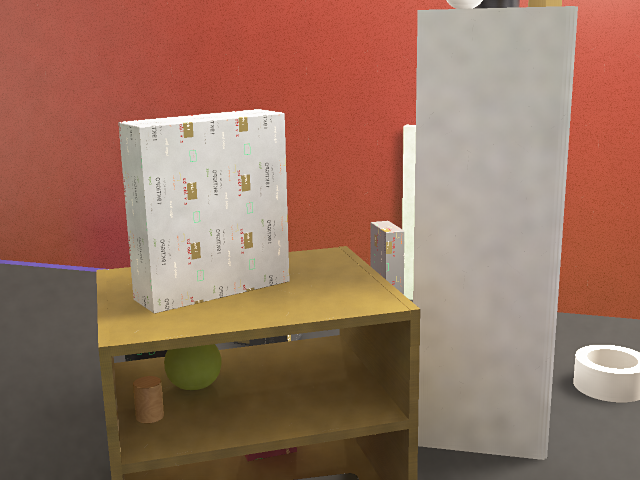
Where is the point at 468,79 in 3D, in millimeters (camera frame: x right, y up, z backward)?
(179, 193, -944)

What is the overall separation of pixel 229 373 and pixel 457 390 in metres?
0.31

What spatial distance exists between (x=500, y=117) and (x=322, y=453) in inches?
19.58

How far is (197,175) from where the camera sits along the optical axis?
32.91 inches

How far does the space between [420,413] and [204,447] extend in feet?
1.19

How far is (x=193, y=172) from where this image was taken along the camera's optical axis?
0.83 meters

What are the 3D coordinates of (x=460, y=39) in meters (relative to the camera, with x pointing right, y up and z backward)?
(0.167, 0.239, -0.933)

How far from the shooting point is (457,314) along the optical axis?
1.02 metres

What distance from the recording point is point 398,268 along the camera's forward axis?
5.002ft

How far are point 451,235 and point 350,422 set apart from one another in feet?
0.92

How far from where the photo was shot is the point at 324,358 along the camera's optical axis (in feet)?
3.40

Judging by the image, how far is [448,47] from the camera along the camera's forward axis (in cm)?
93.9

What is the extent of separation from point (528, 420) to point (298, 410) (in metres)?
0.34

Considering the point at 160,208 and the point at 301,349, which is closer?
the point at 160,208

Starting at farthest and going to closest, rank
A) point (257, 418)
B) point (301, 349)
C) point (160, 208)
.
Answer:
point (301, 349)
point (257, 418)
point (160, 208)

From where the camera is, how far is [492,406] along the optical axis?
1.05 m

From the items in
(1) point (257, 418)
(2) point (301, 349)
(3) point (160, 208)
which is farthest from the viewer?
(2) point (301, 349)

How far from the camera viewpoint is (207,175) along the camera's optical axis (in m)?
0.84

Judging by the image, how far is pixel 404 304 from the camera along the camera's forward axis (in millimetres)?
855

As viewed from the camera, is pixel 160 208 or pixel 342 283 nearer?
pixel 160 208

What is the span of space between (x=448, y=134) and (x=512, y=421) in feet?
1.29

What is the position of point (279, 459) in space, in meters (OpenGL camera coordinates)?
(-0.054, -0.293, -1.040)
